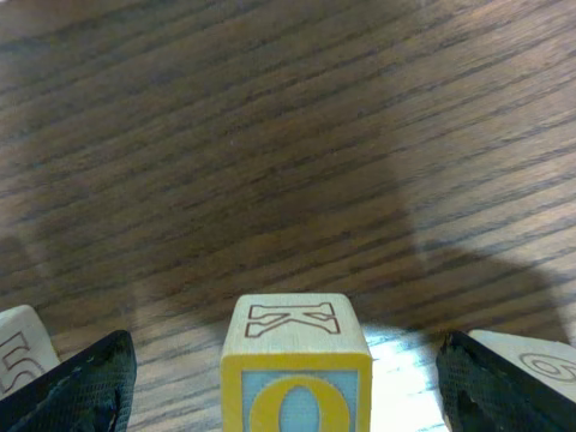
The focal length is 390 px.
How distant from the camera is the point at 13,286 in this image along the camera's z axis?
10.2 cm

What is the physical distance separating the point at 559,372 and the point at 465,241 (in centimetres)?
3.5

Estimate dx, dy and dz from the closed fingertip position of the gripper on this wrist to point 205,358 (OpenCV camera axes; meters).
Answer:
(-0.020, 0.005, 0.011)

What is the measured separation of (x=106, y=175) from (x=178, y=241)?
0.02 meters

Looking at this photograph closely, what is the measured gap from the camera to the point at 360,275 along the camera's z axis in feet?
0.34

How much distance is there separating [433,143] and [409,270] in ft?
0.11

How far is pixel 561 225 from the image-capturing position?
10.0cm

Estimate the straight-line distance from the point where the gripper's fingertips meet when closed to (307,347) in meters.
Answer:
0.02

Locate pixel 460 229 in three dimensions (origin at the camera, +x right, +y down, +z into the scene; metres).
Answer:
(0.044, 0.004, 0.100)

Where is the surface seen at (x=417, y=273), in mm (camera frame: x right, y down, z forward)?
(34, 15, 102)

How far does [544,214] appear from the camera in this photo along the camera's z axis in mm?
99

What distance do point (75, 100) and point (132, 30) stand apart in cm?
2.2

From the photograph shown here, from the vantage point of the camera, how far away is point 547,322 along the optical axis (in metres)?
0.10

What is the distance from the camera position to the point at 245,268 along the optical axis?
0.333 feet

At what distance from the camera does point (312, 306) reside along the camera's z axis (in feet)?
0.30

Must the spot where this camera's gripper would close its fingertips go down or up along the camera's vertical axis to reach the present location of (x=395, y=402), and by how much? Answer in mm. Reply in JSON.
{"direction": "down", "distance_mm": 18}

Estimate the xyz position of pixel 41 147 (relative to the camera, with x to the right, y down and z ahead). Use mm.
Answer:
(-61, -17, 96)

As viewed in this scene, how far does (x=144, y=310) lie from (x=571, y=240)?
11.3cm

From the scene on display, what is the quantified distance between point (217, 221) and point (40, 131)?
0.05 metres

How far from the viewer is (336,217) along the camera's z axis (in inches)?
3.92

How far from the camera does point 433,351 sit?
0.348 feet

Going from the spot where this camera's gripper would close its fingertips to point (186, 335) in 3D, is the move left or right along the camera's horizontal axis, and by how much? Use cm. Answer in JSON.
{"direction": "left", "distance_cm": 2.5}
